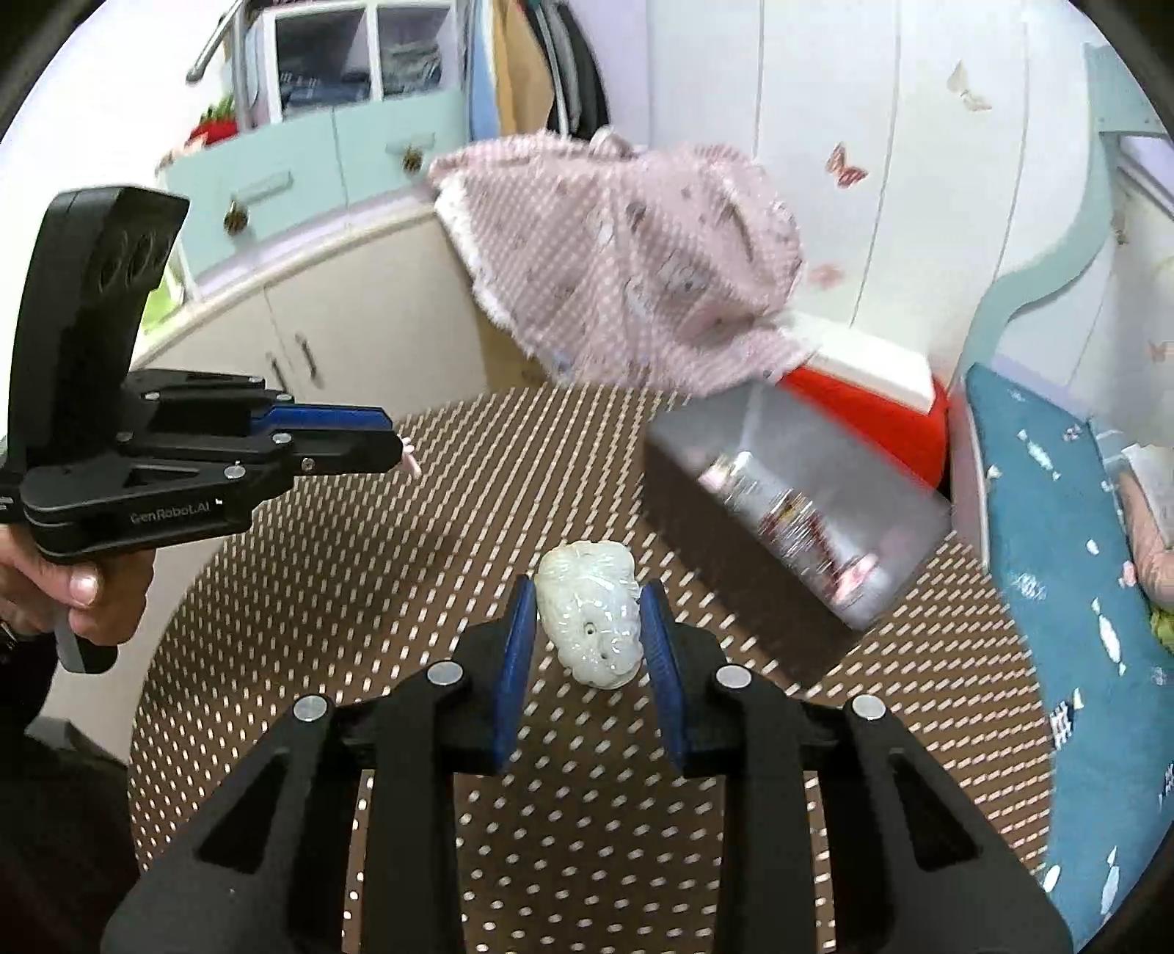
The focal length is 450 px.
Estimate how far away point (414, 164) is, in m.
0.801
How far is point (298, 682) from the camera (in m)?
0.188
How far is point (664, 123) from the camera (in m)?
1.081
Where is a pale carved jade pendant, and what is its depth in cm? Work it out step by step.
Position in the image: (591, 619)
Edges: (578, 540), (603, 689)
Span in the image = √((603 - 578)² + (689 - 540)²) = 151 px
Real span ≈ 4.3 cm
Distance = focal length · real span / span in the image = 450 · 4.3 / 151 = 12.8 cm
